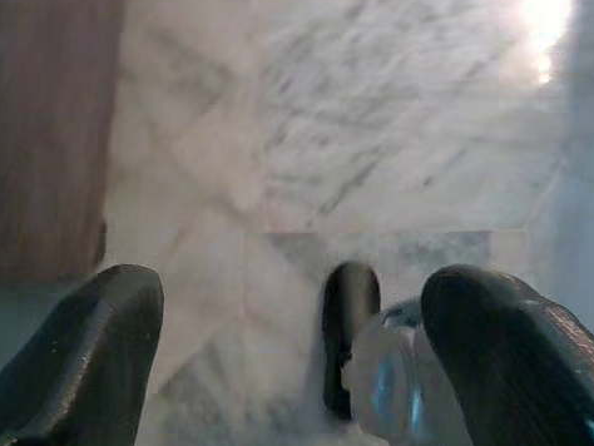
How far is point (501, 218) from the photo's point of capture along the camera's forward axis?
66.1 centimetres

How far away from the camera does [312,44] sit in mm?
682

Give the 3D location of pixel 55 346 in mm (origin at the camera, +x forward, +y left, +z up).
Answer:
(64, 32, -16)

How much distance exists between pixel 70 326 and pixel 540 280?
678mm

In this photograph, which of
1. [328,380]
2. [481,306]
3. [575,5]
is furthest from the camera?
[575,5]

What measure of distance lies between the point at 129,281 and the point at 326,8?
0.67m

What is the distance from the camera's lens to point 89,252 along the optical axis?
0.48 metres

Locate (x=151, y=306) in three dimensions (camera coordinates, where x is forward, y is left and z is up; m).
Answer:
(0.092, 0.027, -0.016)

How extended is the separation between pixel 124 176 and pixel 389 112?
354mm

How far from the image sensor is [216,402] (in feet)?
2.07

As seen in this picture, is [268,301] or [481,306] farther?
[268,301]

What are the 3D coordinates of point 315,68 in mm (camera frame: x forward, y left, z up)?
(679, -23, 201)

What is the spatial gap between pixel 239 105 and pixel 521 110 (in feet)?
1.19

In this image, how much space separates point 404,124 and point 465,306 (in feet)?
2.00

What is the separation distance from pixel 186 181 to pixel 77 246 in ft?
0.78

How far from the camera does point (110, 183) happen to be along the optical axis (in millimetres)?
657

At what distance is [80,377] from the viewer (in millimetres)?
60

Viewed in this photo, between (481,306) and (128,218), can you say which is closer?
(481,306)

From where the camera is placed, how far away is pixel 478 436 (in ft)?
0.27

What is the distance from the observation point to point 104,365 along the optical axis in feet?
0.22

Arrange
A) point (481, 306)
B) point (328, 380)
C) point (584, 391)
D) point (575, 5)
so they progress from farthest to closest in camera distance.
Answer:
point (575, 5) → point (328, 380) → point (481, 306) → point (584, 391)

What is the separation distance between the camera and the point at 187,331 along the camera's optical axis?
0.64m

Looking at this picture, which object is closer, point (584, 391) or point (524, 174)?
point (584, 391)
